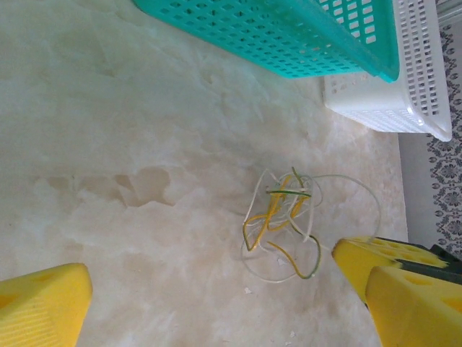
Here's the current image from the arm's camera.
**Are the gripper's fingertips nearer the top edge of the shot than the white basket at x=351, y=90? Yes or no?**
No.

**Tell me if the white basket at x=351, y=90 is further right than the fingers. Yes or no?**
yes

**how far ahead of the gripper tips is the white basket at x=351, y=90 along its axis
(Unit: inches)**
It's 11.1 in.

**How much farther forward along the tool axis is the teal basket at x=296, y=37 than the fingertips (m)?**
Estimated 0.163 m.

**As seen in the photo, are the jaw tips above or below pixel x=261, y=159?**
In the photo, the jaw tips are below pixel x=261, y=159.

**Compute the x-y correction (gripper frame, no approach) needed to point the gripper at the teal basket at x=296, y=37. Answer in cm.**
Move the gripper 5.0 cm to the right and 7.2 cm up.

